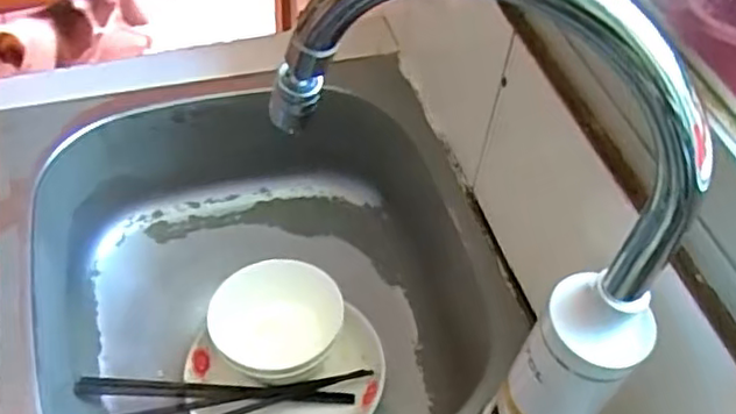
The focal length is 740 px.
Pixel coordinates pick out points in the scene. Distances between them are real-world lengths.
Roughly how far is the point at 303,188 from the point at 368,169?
7.6 cm

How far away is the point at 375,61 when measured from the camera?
2.539 ft

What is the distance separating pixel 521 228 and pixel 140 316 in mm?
393

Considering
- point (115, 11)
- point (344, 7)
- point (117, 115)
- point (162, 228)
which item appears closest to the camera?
point (344, 7)

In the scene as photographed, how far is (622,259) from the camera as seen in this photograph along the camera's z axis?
1.169 feet

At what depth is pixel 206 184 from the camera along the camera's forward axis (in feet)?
2.61

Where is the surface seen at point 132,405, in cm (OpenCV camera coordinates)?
(-20.8, 17.5, 65.4)

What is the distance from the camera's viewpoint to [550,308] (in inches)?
15.87

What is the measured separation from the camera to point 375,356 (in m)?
0.70

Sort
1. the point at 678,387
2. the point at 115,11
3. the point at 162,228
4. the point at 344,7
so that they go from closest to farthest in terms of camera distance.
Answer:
the point at 344,7 < the point at 678,387 < the point at 162,228 < the point at 115,11

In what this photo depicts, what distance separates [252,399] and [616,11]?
1.652 ft

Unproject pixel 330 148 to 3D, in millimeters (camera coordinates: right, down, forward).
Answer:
(-41, -63, 796)

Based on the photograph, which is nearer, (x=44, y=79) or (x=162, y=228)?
(x=44, y=79)

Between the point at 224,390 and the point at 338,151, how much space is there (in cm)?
27.7

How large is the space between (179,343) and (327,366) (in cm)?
14.3

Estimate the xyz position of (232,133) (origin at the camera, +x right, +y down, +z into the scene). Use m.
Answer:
(-0.140, -0.076, 0.767)

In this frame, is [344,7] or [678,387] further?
[678,387]

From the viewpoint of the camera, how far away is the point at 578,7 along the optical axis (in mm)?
277

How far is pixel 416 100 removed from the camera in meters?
0.76

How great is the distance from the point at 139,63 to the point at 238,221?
0.20m

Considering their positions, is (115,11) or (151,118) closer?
(151,118)

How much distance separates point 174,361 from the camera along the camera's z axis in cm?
69.8

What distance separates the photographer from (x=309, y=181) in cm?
81.4
